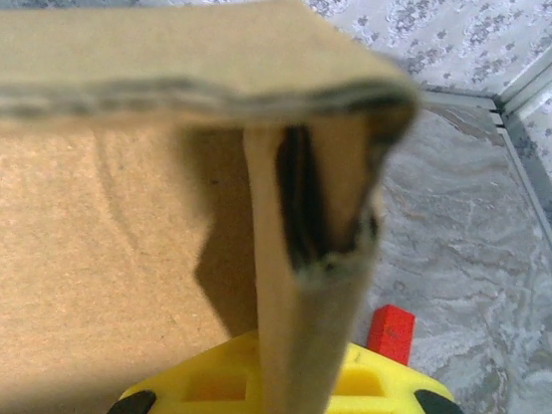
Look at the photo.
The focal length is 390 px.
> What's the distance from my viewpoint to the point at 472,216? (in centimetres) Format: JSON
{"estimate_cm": 47.9}
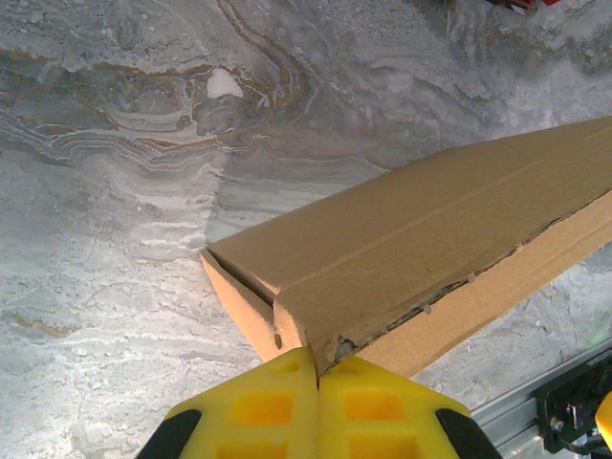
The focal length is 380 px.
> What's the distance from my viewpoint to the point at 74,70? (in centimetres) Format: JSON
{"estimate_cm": 19.7}
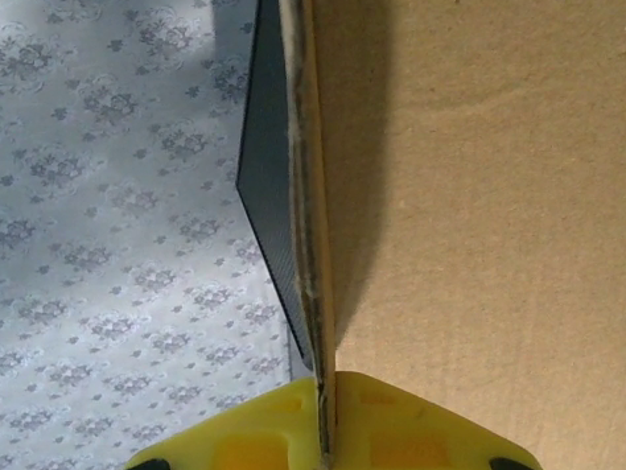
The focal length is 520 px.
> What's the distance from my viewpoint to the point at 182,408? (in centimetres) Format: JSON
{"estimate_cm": 80.8}
